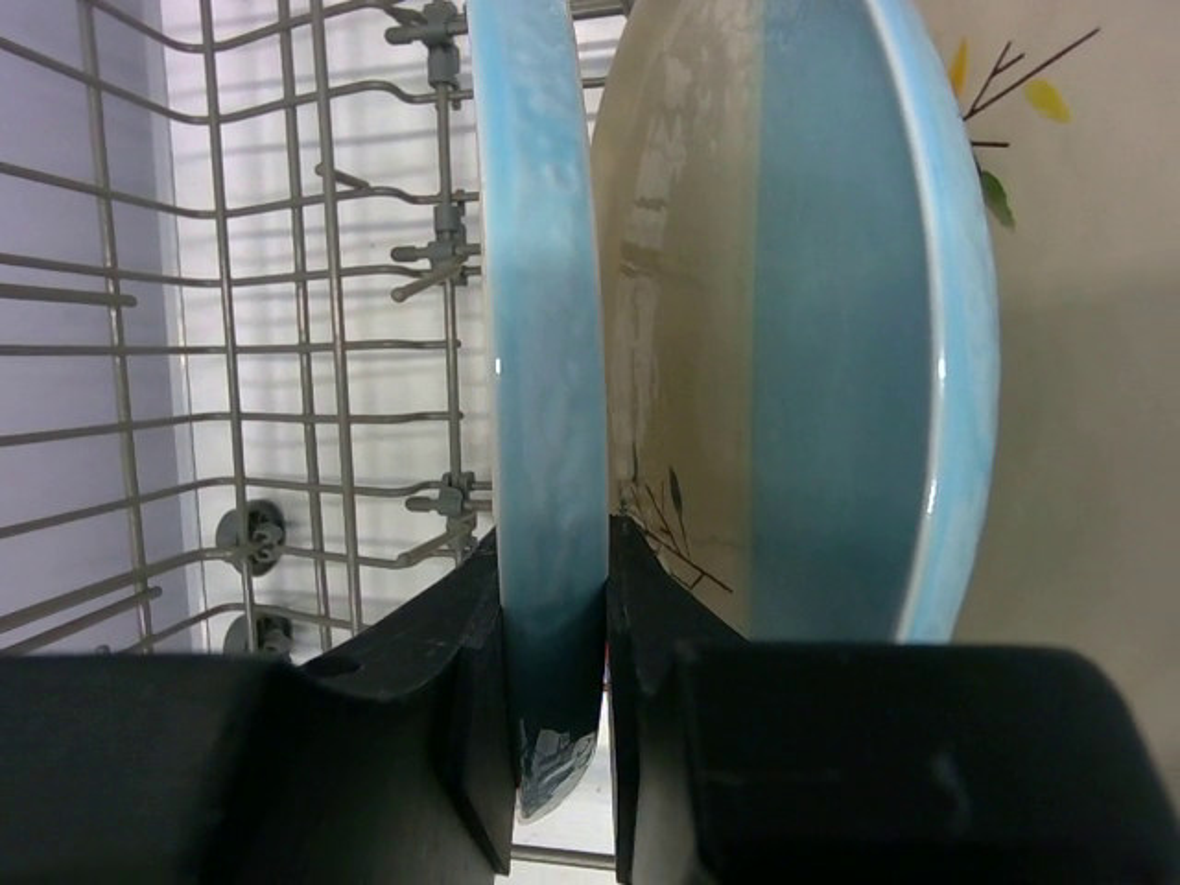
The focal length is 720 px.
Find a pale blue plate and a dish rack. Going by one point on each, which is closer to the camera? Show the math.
Pale blue plate: at (546, 332), depth ≈ 8.9 cm
Dish rack: at (279, 353), depth ≈ 31.1 cm
Depths: 8.9 < 31.1
Closer to the camera: pale blue plate
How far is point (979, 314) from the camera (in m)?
0.09
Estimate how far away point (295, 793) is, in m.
0.04
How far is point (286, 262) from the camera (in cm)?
31.5
